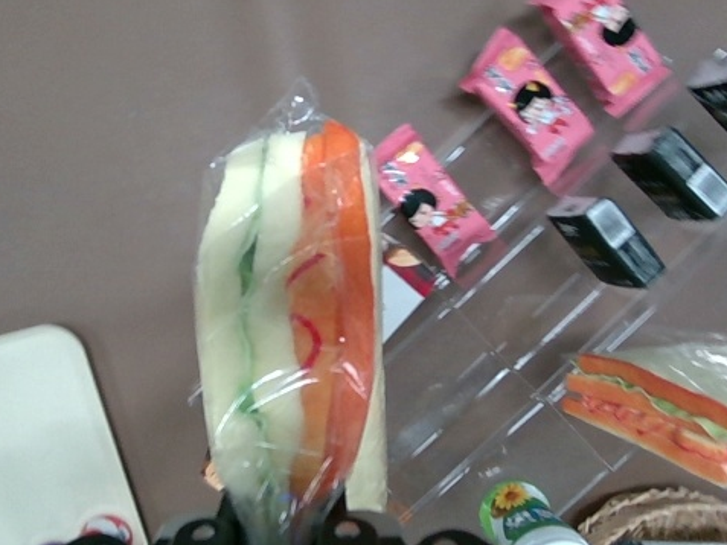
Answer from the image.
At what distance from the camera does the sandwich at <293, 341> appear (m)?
0.142 m

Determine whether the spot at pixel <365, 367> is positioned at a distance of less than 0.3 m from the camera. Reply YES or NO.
YES

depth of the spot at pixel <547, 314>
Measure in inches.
22.4 in

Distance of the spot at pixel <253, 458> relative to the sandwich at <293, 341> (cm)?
2.9 cm

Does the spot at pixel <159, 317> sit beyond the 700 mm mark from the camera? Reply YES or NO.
NO

